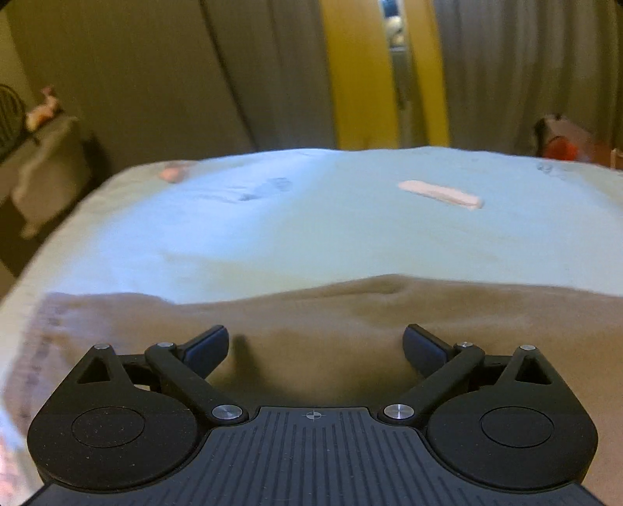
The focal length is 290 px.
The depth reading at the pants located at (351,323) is 16.4 centimeters.
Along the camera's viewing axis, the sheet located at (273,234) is 26.8 centimeters out.
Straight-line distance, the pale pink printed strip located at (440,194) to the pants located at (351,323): 17.4 centimeters.
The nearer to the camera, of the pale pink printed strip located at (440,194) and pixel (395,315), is pixel (395,315).
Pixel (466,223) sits 23.0 centimeters from the camera.
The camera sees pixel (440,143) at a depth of 85.1 centimeters.
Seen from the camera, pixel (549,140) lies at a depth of 73.1 centimeters.
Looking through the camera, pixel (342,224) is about 26.0 centimeters away.
